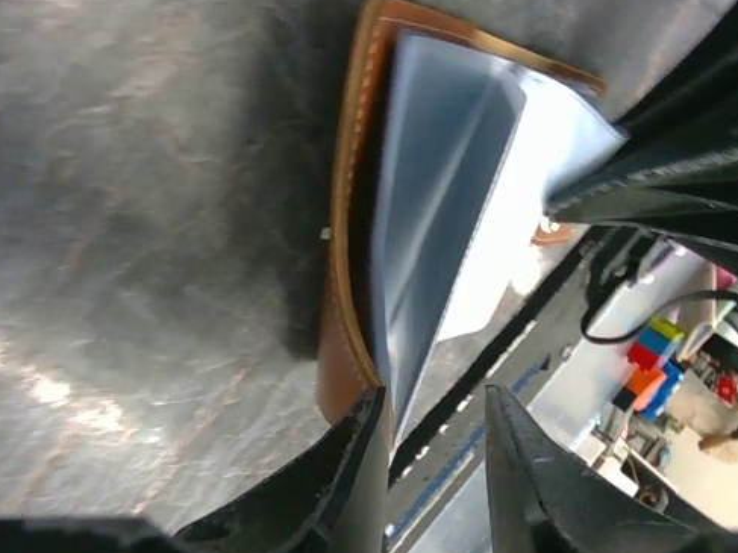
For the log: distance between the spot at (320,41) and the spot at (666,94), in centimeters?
About 12.1 centimeters.
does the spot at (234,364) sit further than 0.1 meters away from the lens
yes
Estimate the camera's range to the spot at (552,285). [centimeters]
34.6 centimeters.
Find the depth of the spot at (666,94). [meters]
It's about 0.196 meters away.
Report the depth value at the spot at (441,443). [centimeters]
Maybe 34.8 centimeters.
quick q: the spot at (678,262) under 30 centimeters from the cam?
no
